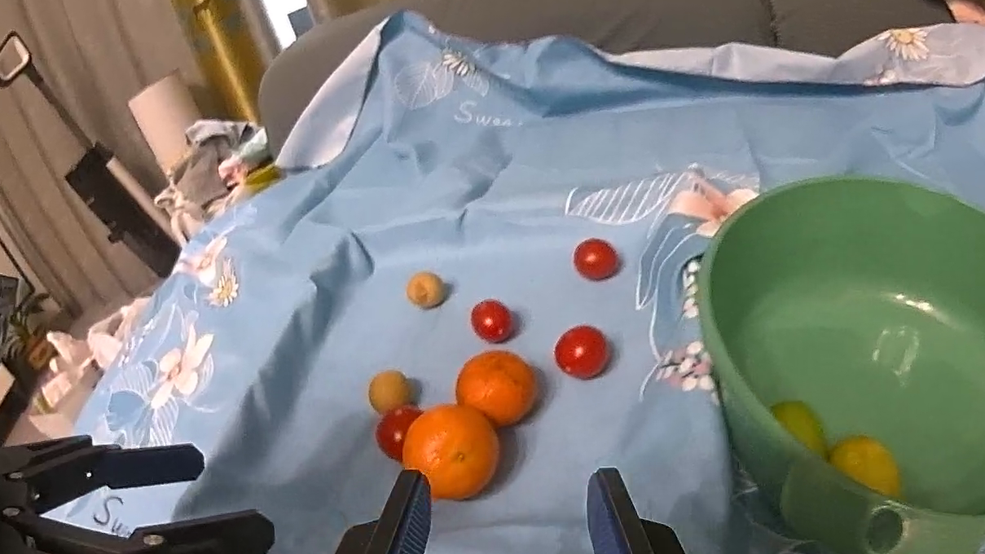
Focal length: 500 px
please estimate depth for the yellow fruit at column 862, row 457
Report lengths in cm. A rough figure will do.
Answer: 16
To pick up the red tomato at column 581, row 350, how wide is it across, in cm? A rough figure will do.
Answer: 3
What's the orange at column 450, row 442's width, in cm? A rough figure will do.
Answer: 4
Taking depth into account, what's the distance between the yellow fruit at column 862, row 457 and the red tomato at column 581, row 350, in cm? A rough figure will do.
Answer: 15
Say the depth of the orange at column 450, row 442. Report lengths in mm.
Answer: 220
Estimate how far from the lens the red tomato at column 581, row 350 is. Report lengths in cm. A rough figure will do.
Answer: 26
